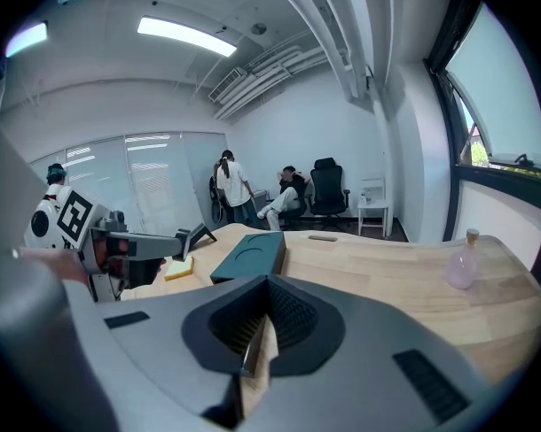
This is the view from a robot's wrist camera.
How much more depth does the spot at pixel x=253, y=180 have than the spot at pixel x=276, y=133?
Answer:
0.73 meters
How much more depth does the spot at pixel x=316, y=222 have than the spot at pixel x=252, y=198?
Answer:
0.35 meters
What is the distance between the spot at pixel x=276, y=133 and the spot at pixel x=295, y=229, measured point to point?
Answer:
1.97 meters
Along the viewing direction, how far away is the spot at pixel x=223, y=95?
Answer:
2.03 meters
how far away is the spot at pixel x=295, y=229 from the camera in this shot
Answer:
2.42 meters
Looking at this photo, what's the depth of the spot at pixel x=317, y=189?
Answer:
2.22 meters
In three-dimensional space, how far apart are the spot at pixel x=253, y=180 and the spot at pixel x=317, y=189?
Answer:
1.62 meters
